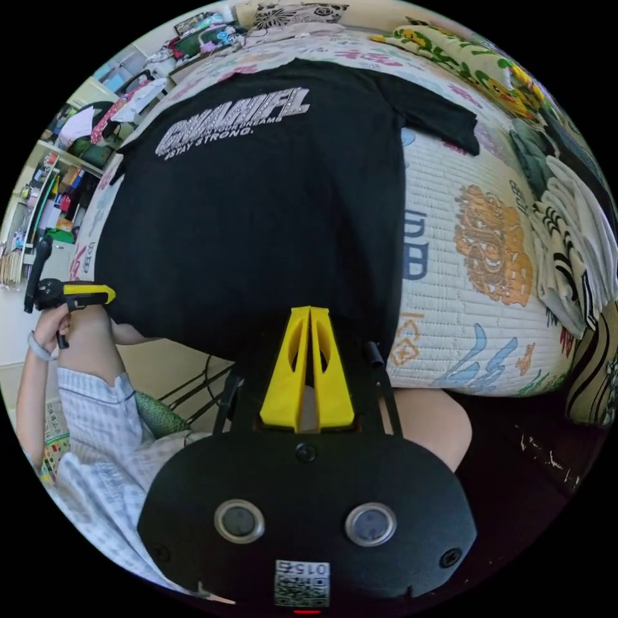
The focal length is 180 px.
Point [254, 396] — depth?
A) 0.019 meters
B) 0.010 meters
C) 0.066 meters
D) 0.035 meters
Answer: C) 0.066 meters
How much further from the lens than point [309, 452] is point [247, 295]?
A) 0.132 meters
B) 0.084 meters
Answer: A) 0.132 meters
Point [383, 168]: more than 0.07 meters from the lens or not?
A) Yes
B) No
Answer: A) Yes
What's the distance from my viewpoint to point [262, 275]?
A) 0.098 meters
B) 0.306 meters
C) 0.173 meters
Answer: C) 0.173 meters
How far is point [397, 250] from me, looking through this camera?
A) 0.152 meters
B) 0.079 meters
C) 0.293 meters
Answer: A) 0.152 meters
